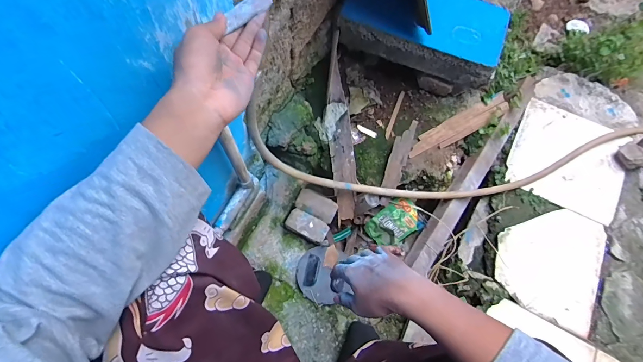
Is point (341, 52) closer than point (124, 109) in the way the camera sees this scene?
No

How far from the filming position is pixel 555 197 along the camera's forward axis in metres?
0.845

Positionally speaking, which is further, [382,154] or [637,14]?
[637,14]

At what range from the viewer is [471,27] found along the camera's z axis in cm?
76.8

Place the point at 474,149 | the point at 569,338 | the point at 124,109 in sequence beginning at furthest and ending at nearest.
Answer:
the point at 474,149, the point at 569,338, the point at 124,109

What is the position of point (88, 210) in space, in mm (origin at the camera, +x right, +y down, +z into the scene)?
(-179, 23, 251)

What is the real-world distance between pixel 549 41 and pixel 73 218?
1313 millimetres

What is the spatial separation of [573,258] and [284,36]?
835mm

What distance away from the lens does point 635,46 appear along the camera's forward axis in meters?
0.922

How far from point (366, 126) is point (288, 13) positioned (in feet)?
1.182

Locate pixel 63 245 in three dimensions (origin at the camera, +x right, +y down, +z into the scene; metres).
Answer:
(-0.193, 0.048, 0.244)

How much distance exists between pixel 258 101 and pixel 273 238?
0.332 m

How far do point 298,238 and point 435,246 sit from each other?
1.129 ft

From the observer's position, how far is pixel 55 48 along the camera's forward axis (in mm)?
222

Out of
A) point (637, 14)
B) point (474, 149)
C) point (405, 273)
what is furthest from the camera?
point (637, 14)

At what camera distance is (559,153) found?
0.862 metres

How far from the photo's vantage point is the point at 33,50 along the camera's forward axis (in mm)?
210

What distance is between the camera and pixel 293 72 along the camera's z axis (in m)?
0.781

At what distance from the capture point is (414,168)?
2.710ft

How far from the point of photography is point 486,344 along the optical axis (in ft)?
1.016

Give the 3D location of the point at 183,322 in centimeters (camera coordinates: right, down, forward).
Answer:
(-13.8, 14.2, 32.8)

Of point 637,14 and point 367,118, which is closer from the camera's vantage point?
point 367,118

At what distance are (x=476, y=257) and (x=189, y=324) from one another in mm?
705
